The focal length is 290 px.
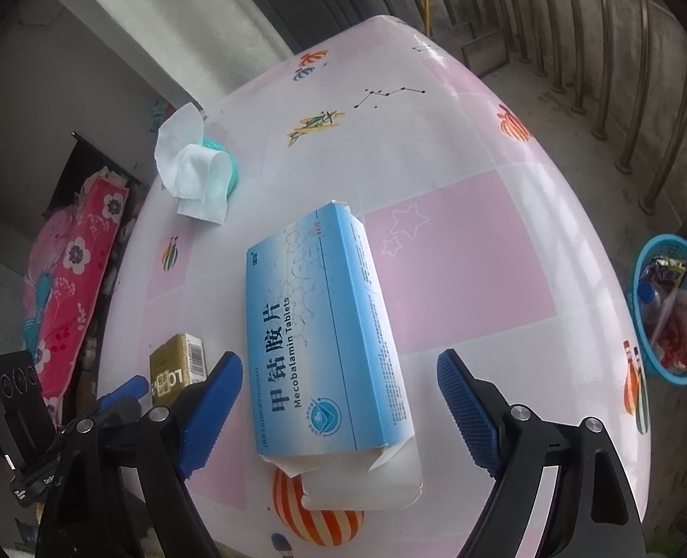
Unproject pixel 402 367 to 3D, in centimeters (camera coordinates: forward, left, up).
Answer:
(14.6, -3.2, -4.8)

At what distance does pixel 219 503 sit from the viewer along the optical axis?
15.4 centimetres

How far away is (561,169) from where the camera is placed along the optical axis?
23.65 inches

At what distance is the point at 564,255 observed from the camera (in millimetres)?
125

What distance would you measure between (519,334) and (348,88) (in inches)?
12.77

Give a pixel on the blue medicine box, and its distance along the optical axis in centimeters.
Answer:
[327, 334], 13.2 centimeters

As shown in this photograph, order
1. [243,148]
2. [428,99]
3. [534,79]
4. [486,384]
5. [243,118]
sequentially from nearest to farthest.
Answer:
[486,384] < [428,99] < [243,148] < [243,118] < [534,79]

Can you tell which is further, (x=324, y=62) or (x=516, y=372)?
(x=324, y=62)

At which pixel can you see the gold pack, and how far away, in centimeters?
(177, 362), 18.0 centimeters

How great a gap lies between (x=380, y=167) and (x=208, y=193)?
0.161m

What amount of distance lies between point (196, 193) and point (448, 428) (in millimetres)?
277

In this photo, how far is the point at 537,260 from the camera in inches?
5.23

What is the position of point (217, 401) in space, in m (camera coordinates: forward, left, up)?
(0.089, 0.046, -0.045)

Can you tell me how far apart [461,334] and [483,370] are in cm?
2.3

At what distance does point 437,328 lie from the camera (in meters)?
0.146

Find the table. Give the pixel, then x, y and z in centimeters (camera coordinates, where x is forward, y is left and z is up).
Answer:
(473,162), at (17.5, -9.3, 8.3)

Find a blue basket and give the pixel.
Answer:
(658, 311)

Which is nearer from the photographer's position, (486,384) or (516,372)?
(486,384)

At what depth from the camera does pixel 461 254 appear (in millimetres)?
156

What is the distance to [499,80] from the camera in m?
0.830

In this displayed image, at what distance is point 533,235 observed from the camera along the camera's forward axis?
0.138 meters
